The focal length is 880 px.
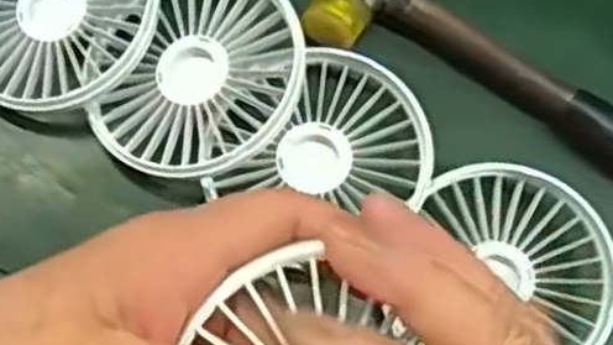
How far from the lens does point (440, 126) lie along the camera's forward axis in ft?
1.240

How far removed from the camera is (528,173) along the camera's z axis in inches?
14.45

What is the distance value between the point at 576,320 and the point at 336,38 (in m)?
0.151

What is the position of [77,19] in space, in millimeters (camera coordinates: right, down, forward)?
(-93, -62, 353)

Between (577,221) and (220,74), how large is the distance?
152 millimetres

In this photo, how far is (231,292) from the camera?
22.9 cm

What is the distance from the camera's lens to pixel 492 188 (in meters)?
0.367

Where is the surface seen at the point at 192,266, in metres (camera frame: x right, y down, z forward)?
(-0.029, 0.024, 0.222)

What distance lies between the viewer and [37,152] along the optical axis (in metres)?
0.353

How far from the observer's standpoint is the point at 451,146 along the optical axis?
37.3cm

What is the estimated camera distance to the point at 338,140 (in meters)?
0.359

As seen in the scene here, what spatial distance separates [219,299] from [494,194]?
17.0 centimetres

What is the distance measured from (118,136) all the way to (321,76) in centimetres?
8.7

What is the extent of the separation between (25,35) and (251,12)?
0.093 metres

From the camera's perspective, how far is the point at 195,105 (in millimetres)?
350

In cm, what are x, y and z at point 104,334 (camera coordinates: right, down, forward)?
(-5.0, 4.0, 21.1)

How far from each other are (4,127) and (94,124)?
0.132ft

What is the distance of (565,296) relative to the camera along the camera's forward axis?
0.375 metres
